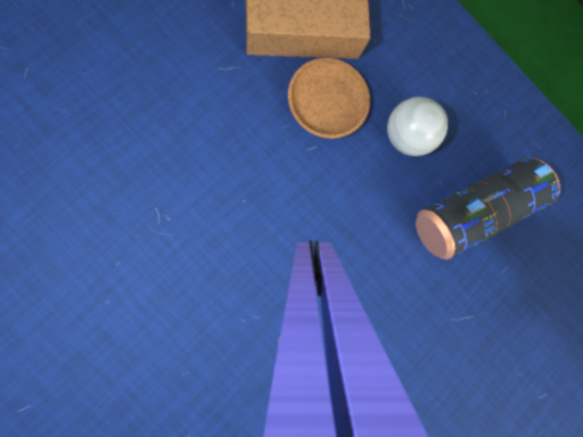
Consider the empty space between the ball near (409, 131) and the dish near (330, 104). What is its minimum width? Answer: 2.2cm
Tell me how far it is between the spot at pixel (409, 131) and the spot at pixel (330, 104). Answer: 8.8cm
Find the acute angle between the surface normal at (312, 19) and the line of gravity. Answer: 0 degrees
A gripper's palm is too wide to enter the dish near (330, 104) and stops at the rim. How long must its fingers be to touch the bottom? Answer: 1.1cm
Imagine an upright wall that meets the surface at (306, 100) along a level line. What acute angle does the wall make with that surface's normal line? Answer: 0 degrees
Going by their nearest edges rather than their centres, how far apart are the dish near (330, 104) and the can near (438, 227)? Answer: 10.3cm
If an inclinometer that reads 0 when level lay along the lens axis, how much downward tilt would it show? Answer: 80 degrees
